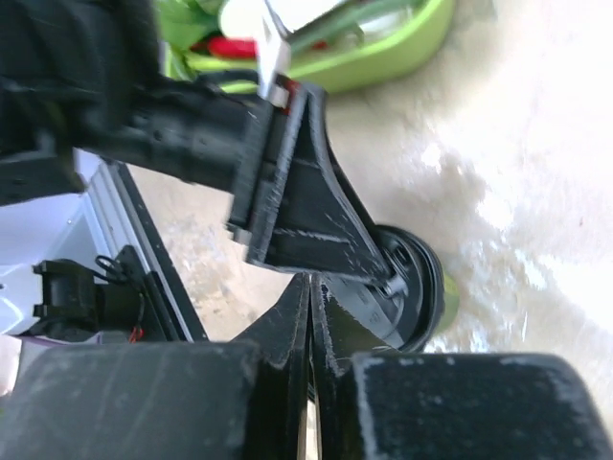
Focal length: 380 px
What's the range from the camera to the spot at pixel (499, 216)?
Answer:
That's 31cm.
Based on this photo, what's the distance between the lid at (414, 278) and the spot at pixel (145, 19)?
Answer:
About 18cm, straight-line.
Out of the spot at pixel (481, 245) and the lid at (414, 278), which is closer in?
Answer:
That's the lid at (414, 278).
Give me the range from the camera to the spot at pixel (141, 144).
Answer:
Around 21cm.
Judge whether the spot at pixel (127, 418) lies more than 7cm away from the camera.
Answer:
No
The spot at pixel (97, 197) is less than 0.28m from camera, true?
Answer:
No
